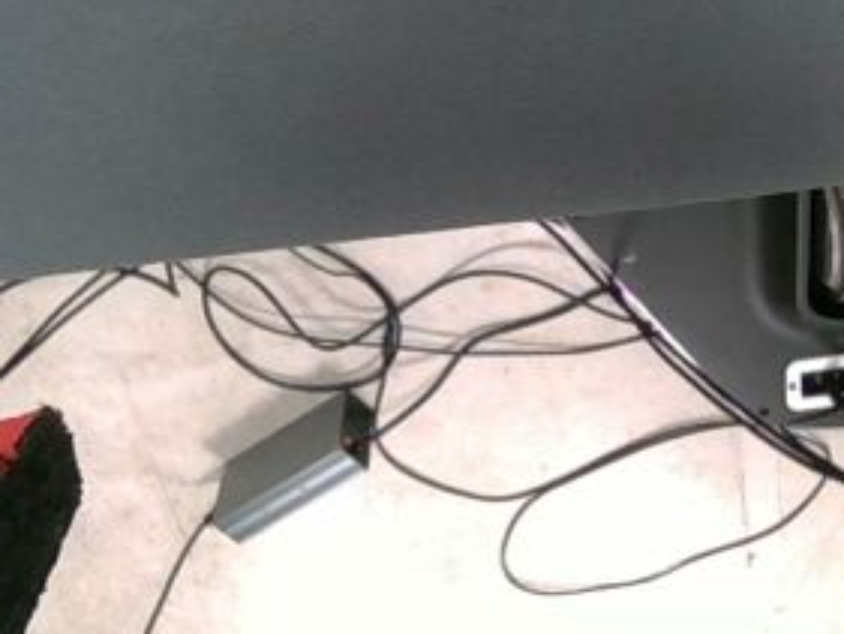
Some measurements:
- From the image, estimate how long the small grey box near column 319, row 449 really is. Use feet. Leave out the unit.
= 0.7
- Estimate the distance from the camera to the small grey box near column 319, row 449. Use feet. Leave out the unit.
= 4.4
